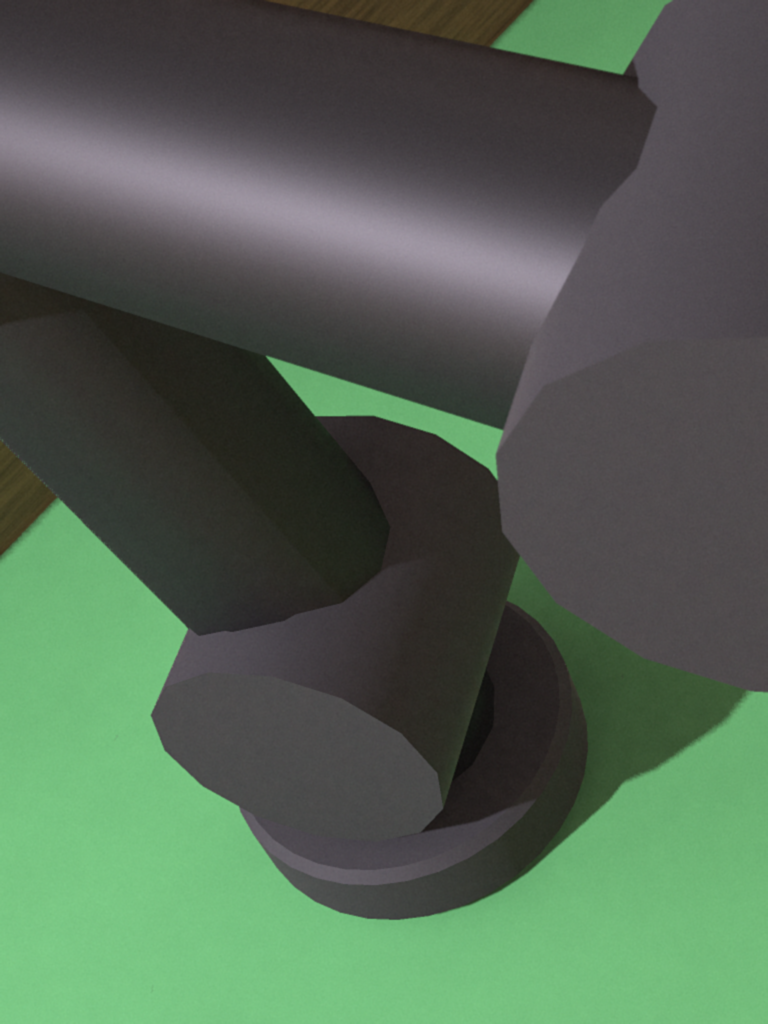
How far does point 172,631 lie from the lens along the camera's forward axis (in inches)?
31.77

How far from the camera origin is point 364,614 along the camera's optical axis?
1.923 ft

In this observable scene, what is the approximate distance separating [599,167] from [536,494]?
0.07m

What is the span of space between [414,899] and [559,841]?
2.42 inches

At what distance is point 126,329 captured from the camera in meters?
0.52

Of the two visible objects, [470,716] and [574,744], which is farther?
[574,744]

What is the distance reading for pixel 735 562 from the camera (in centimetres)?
34.1

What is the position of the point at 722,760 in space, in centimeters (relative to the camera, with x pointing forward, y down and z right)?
(66.9, 9.6, 13.0)

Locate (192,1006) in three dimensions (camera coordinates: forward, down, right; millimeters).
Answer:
(671, 191, -74)

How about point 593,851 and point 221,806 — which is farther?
point 221,806

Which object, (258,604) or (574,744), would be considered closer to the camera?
(258,604)

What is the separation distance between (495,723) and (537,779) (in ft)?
0.10

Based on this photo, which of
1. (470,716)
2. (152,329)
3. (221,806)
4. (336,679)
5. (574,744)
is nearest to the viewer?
(152,329)

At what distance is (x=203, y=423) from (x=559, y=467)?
22.6 cm

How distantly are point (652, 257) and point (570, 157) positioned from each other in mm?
43

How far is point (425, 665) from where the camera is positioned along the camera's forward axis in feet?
1.94

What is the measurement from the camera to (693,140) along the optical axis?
33.4 cm

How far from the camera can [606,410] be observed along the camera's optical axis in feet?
1.04

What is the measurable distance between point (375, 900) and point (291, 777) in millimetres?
68

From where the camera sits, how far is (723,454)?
317mm

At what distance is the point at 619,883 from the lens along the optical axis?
64.8 centimetres

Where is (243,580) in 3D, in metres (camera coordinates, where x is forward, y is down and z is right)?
(0.570, 0.023, -0.046)

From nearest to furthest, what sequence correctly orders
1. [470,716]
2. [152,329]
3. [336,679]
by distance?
[152,329], [336,679], [470,716]
